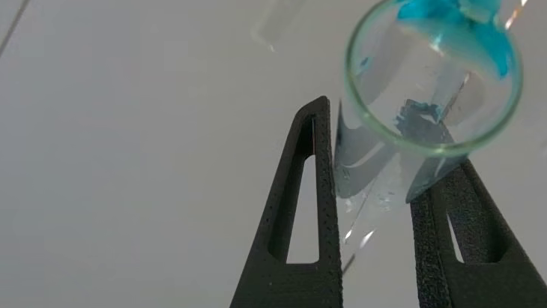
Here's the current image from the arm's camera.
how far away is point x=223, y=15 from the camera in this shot Seen from the camera, point x=223, y=15 lies at a depth of 448 mm.
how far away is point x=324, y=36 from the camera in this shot Seen from the camera, point x=324, y=36 lies at a depth of 425 mm.
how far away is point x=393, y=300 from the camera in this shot Seen from the camera, point x=393, y=300 lies at a depth of 440 mm.
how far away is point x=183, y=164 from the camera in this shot Seen from the camera, point x=183, y=164 lies at a depth of 475 mm.
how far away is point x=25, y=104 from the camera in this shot Seen from the camera, point x=25, y=104 lies at a depth of 506 mm.
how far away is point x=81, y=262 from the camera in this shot Seen from the camera, point x=81, y=262 lies at a depth of 511 mm.
